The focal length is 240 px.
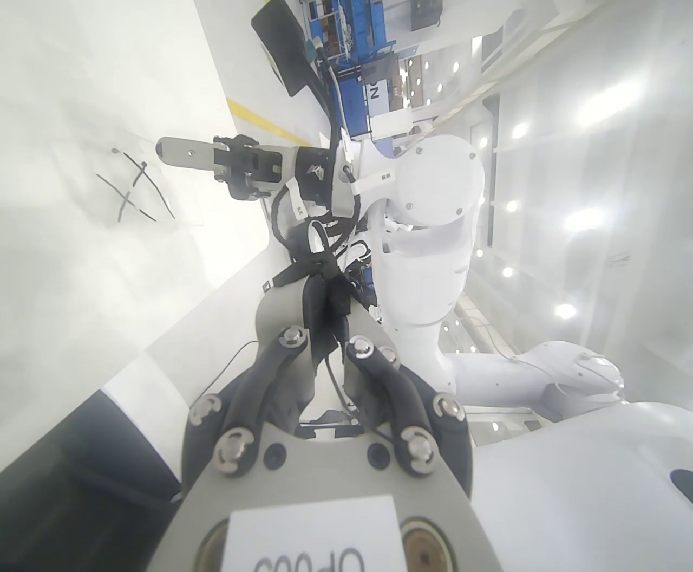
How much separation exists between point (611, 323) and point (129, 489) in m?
6.136

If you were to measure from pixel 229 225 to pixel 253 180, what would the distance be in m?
0.265

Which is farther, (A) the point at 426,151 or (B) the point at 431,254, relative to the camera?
(B) the point at 431,254

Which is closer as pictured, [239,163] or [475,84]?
[239,163]

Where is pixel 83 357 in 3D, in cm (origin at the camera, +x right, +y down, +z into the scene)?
(-22.5, 6.6, 21.8)

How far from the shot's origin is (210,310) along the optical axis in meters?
1.328

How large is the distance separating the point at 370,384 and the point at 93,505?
715mm

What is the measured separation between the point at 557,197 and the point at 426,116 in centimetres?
357.1

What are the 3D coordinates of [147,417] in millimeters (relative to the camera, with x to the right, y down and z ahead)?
(-444, 318, 577)

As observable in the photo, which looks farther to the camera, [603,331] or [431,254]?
[603,331]

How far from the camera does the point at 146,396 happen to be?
58.7 cm

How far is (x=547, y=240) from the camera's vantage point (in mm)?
4598

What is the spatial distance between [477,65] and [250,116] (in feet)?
18.866

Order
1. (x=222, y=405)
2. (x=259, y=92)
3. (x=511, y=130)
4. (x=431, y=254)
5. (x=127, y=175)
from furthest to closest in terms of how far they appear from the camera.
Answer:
(x=511, y=130) > (x=259, y=92) > (x=127, y=175) > (x=431, y=254) > (x=222, y=405)

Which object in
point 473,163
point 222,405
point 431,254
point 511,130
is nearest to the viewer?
point 222,405

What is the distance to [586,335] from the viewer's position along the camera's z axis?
170.82 inches

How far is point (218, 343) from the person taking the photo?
136.0 cm

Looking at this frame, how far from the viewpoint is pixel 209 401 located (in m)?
0.077

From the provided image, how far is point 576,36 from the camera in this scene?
12.571 feet

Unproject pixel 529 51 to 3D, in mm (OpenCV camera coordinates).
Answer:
(3492, -4147, 4298)

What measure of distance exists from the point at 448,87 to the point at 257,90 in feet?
18.925

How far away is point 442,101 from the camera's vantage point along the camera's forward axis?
583.4 centimetres

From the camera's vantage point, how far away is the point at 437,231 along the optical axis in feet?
0.764
